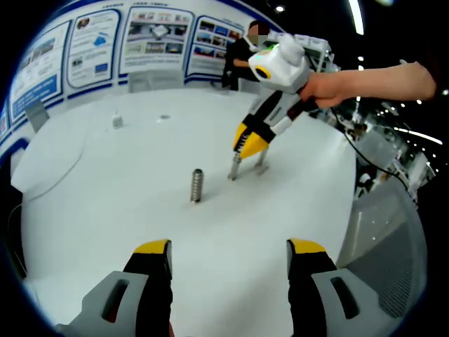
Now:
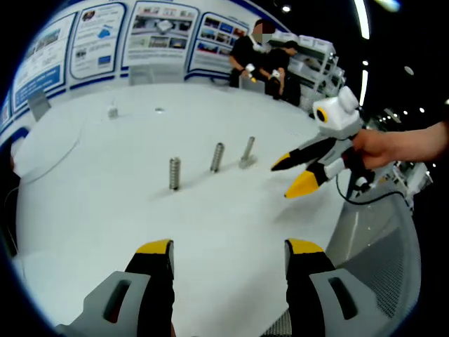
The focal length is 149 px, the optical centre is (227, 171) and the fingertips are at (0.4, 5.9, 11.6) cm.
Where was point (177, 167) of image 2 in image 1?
[201, 180]
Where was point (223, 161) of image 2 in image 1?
[240, 168]
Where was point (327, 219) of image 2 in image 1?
[337, 219]
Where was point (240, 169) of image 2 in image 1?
[256, 176]
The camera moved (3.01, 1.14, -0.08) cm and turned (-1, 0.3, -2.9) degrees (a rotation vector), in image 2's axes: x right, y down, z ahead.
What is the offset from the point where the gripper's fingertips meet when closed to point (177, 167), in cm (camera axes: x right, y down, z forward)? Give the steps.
Match in image 1: (201, 180)
Lens distortion: small
With the camera's turn undone = (201, 180) rotated by (1, -0.3, 2.9) degrees = (200, 176)
Disparity in x = 200 − 177 = 23 px
Pixels from centre = 200 − 227 = -27 px
Depth = (focal length × move right − pixels from centre × move ahead) ÷ disparity = (149 × 3.01 − (-27) × (-0.08)) ÷ 23 = (448.49 − 2.16) ÷ 23 = 446.33 ÷ 23 = 19.4 cm
Right of the camera = (x − centre x) × depth ÷ focal length = (177 − 227) × 19.4 ÷ 149 = -6.5 cm
Down from the camera = (y − centre y) × depth ÷ focal length = (167 − 171) × 19.4 ÷ 149 = -0.5 cm
Offset = (right, down, depth) − fingertips = (-6.5, -0.5, 19.4) − (0.4, 5.9, 11.6) = (-6.9, -6.4, 7.8) cm
If I closed now, would that point be between the fingertips? no
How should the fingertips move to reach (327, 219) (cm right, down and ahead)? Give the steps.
Match in image 1: (337, 219)
Lens distortion: too large to triangulate
Depth ≈ 24.8 cm
Right of the camera ≈ 20.9 cm
Down from the camera ≈ 9.9 cm
Offset = (right, down, depth) − fingertips = (20.9, 9.9, 24.8) − (0.4, 5.9, 11.6) = (20.5, 4.0, 13.2) cm
If I closed now, would that point be between the fingertips? no
